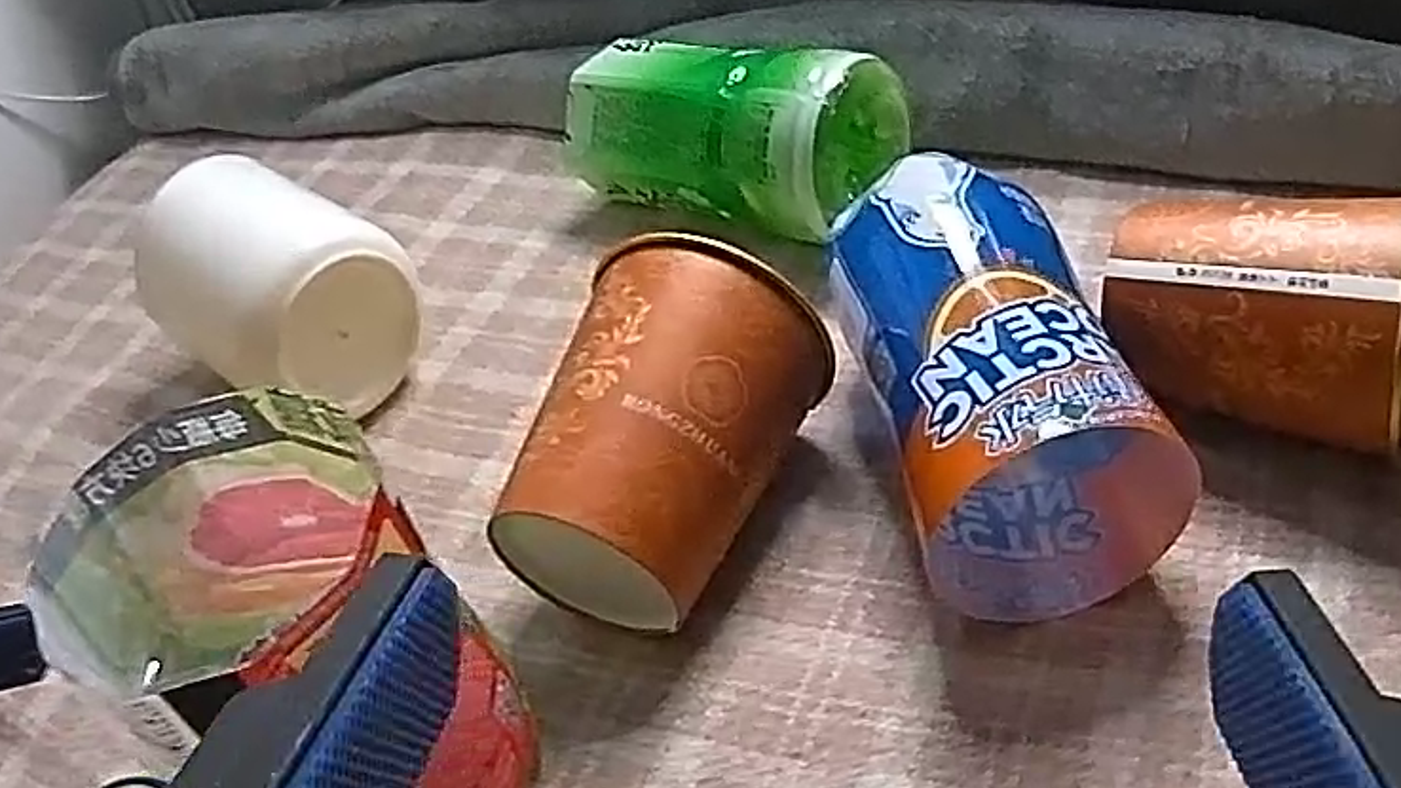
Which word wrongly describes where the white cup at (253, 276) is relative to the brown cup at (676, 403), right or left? right
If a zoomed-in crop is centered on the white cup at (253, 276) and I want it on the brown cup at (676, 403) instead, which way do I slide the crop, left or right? right
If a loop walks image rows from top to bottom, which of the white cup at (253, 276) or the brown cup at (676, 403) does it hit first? the white cup
